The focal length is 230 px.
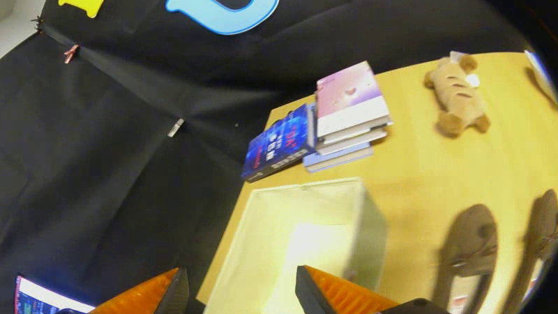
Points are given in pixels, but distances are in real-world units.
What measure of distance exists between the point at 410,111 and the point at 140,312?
0.600 meters

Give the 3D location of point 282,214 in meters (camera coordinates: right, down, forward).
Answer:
(0.009, 0.128, 0.433)

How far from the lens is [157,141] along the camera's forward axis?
3.017 feet

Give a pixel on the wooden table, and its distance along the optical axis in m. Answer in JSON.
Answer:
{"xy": [416, 156], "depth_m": 0.406}

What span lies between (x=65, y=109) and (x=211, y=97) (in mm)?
687

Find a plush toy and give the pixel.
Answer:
[457,95]

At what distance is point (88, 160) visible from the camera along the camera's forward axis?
68.2cm

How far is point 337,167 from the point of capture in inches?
20.73

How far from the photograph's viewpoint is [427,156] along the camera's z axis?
0.388 m

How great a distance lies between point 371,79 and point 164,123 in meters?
0.892

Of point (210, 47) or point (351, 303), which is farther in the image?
point (210, 47)

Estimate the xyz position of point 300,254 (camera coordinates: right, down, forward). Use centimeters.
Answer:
(5.0, 21.8, 41.6)

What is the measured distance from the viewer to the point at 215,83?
2.979 ft

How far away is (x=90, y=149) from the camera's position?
0.699 m

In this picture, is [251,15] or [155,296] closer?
[155,296]

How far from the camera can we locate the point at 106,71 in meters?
0.783

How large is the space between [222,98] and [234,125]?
0.172 m

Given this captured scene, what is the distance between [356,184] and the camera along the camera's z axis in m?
0.275

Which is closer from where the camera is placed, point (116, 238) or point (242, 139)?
point (116, 238)

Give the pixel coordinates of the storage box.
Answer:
[301,261]

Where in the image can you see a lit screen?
(40, 306)
